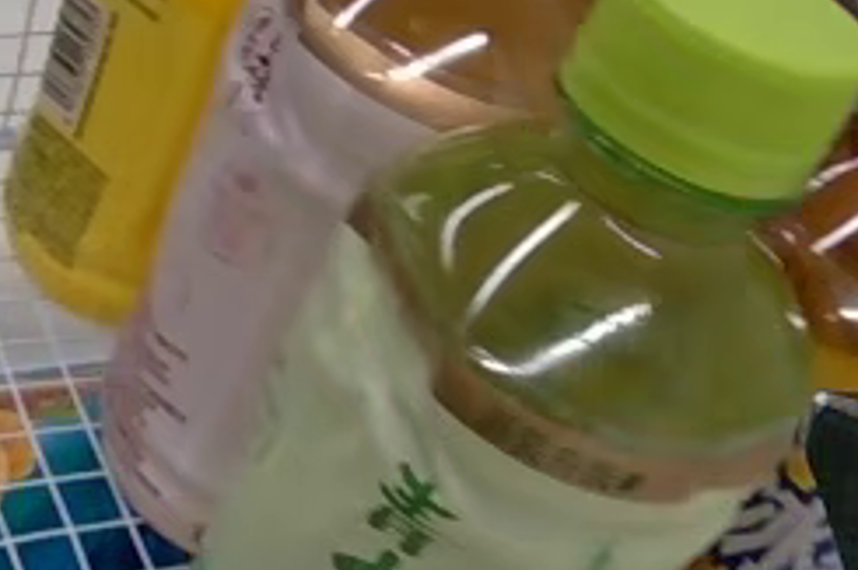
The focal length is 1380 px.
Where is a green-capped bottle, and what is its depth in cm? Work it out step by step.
Location: (471, 515)
Opposite edges: (325, 266), (691, 560)
Apparent size = √((691 − 325)² + (560 − 266)²) = 469 px
Actual size ≈ 5.7 cm
Depth = focal length × actual size ÷ apparent size = 1380 × 5.7 ÷ 469 = 16.8 cm
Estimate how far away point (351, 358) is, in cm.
16.7
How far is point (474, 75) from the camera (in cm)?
20.3
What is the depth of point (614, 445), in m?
0.152
